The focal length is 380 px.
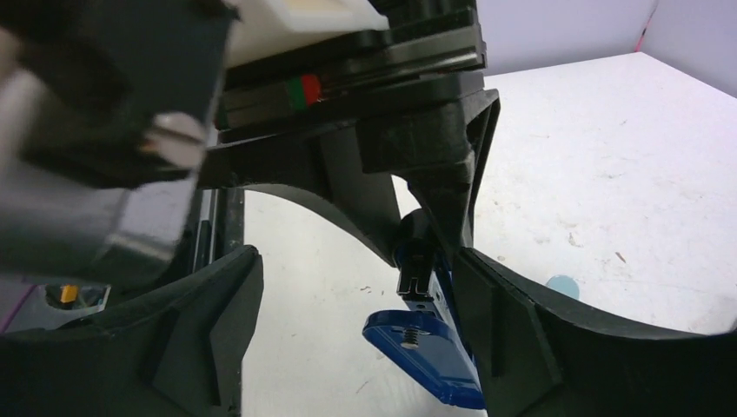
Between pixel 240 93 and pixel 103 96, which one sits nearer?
pixel 103 96

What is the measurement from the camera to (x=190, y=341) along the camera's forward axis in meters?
0.086

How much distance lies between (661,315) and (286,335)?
30.7 centimetres

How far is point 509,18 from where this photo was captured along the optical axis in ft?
1.978

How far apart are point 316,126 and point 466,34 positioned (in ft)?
0.120

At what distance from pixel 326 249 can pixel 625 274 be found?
275mm

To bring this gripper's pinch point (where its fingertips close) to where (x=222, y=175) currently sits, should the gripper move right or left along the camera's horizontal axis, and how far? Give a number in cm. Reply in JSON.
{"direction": "left", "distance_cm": 3.5}

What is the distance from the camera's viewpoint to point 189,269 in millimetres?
359

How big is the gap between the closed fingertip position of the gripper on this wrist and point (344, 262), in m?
0.216

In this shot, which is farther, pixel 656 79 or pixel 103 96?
pixel 656 79

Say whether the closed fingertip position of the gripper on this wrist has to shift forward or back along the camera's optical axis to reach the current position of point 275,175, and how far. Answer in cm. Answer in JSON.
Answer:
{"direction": "back", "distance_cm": 5.1}

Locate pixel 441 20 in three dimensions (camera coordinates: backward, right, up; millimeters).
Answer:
(-74, 15, 37)

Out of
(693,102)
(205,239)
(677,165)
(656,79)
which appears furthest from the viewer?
(656,79)

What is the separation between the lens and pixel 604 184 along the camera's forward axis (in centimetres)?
42.3

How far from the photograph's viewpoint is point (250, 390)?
0.277 meters

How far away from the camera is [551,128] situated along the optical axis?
512mm

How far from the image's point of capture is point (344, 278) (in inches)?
13.69

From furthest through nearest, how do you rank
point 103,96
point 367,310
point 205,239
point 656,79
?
point 656,79 > point 205,239 > point 367,310 > point 103,96

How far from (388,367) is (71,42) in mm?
288

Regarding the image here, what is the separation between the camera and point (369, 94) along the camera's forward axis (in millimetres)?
78

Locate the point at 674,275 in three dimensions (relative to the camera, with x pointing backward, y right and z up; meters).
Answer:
(-0.330, 0.274, -0.060)

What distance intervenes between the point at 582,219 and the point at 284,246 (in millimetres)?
307

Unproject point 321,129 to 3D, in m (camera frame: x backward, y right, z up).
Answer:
(-0.089, -0.011, 0.019)

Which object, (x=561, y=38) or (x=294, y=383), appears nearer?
(x=294, y=383)

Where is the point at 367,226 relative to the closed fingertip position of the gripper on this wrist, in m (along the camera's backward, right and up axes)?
(-0.008, 0.004, 0.011)

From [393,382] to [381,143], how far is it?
0.795ft

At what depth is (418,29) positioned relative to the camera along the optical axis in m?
0.075
